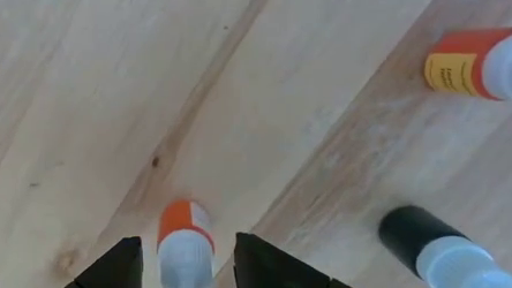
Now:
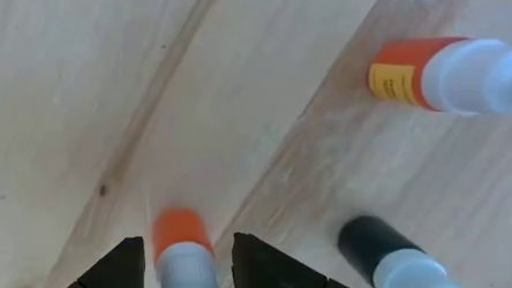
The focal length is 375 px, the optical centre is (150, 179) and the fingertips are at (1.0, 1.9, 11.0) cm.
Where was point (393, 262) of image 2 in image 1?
[436, 248]
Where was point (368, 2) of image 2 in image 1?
out of view
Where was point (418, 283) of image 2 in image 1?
[462, 268]
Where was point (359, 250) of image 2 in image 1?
[400, 238]
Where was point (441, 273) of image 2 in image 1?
[486, 258]
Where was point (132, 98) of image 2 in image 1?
[191, 76]
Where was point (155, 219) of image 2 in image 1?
[201, 196]
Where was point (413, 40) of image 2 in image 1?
[475, 30]
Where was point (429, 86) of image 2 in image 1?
[490, 75]
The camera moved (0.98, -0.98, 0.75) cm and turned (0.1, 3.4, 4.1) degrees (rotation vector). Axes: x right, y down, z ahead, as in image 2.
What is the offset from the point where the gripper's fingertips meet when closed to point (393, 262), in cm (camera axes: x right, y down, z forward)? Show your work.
In image 1: (436, 248)
Lens distortion: small
Corrected for the turn = (436, 248) rotated by (-0.1, -3.4, -4.1) degrees = (406, 227)
Shift in y = 227 - 262 = -35 px
Pixels from centre = 227 - 179 = 48 px
Depth = (focal length * move down - pixels from centre * move ahead) / shift = (375 * (-0.98) - 48 * 0.75) / (-35) = (-367.5 - 36) / (-35) = -403.5 / (-35) = 11.5 cm
Right of the camera ≈ 7.6 cm
Down from the camera ≈ 2.6 cm
Offset = (right, down, depth) - fingertips = (7.6, 2.6, 11.5) - (1.0, 1.9, 11.0) = (6.6, 0.7, 0.5) cm
If I closed now, would that point be between the fingertips? no
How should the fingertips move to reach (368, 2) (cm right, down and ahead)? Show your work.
In image 1: out of view, so can't triangulate
Depth by eye ≈ 11.4 cm
Right of the camera = (x - centre x) * depth / focal length = (368 - 150) * 11.4 / 375 = 6.6 cm
Down from the camera = (y - centre y) * depth / focal length = (2 - 179) * 11.4 / 375 = -5.4 cm
Offset = (right, down, depth) - fingertips = (6.6, -5.4, 11.4) - (1.0, 1.9, 11.0) = (5.6, -7.3, 0.4) cm
If I closed now, would that point be between the fingertips? no
